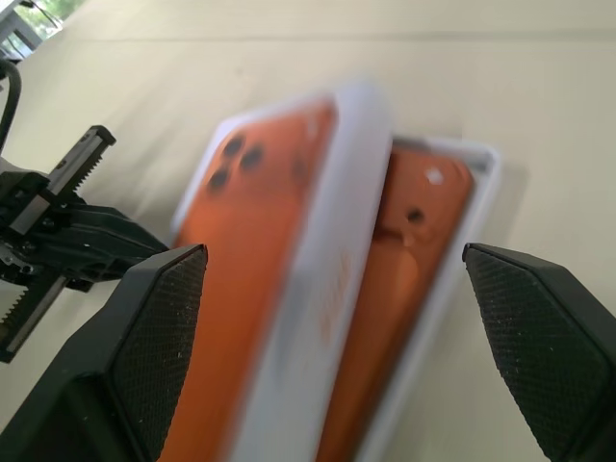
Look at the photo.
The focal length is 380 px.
I want to know how far the orange phone at (416, 236) is from the camera. -> approx. 15.0 centimeters
In terms of depth, which comes first from the camera: pixel (151, 431) or pixel (405, 290)? -> pixel (151, 431)
What distance separates pixel (507, 312) from the camera? -> approx. 8.2 centimeters
Quick one: depth of pixel (307, 171)? -> approx. 15.2 centimeters
Which of pixel (283, 275) and pixel (551, 297) is at the front, depth-wise? -> pixel (551, 297)
Is pixel (254, 159) nearer than 7 centimeters to the camera or not? Reply YES or NO. -> NO
